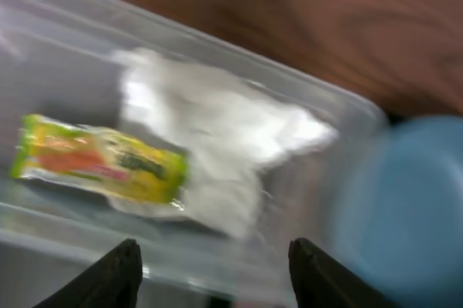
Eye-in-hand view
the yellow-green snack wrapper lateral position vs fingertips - 3.7 in to the left
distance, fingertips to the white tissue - 5.7 in
